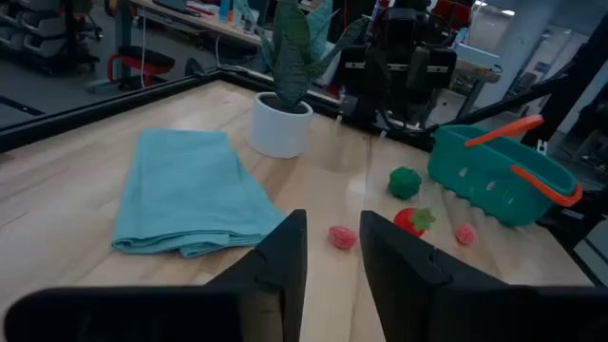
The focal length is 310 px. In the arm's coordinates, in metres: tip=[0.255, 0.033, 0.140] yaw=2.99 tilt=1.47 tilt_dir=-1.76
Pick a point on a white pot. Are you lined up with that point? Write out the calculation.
White pot: at (277, 137)
Spot straight below the gripper: below the image
Gap right in the image ≈ -0.024 m
Gap up in the image ≈ 0.350 m
Image right, in the arm's axes = (cos(yaw), sin(yaw)) = (cos(2.99), sin(2.99)) = (-0.989, 0.151)
Image up, in the arm's axes = (-sin(yaw), cos(yaw)) = (-0.151, -0.989)
Move = gap right × image right + gap up × image up = -0.024 × (-0.989, 0.151) + 0.350 × (-0.151, -0.989) = (-0.029, -0.350) m
New position = tip + move = (0.255, 0.033) + (-0.029, -0.350) = (0.226, -0.317) m
Distance to move = √((-0.029)² + (-0.350)²) = 0.351 m
Lined up (within 0.02 m)? 0.351 ≥ 0.02, so no
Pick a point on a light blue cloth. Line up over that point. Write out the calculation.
Light blue cloth: at (197, 208)
Spot straight below the gripper: below the image
Gap right in the image ≈ -0.084 m
Gap up in the image ≈ 0.173 m
Image right, in the arm's axes = (cos(yaw), sin(yaw)) = (cos(2.99), sin(2.99)) = (-0.989, 0.151)
Image up, in the arm's axes = (-sin(yaw), cos(yaw)) = (-0.151, -0.989)
Move = gap right × image right + gap up × image up = -0.084 × (-0.989, 0.151) + 0.173 × (-0.151, -0.989) = (0.057, -0.184) m
New position = tip + move = (0.255, 0.033) + (0.057, -0.184) = (0.312, -0.151) m
Distance to move = √(0.057² + (-0.184)²) = 0.193 m
Lined up already (within 0.02 m)? 0.193 ≥ 0.02, so no
